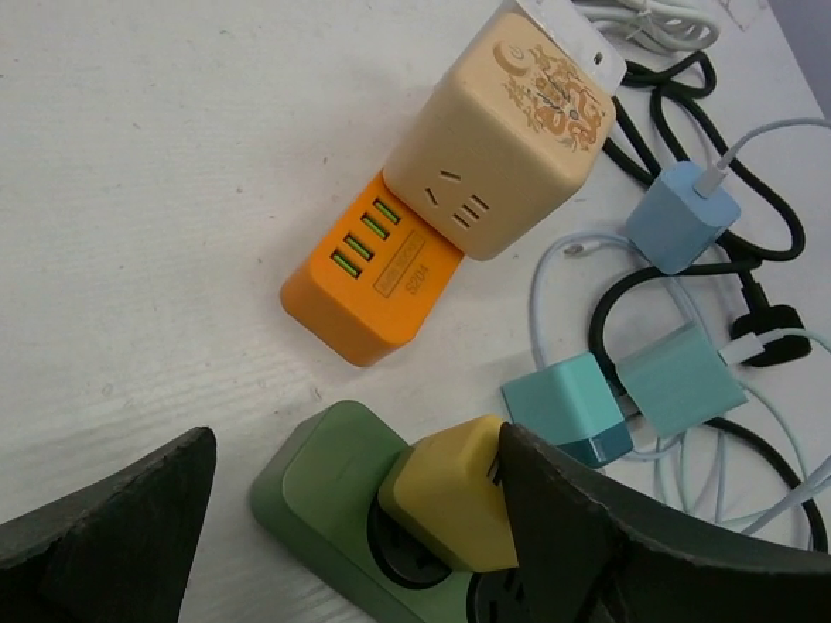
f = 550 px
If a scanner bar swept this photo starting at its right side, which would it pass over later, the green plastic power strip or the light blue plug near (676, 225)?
the green plastic power strip
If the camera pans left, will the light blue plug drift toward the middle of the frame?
no
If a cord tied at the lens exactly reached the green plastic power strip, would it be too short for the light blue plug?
yes
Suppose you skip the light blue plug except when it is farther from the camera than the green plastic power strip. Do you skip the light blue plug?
no
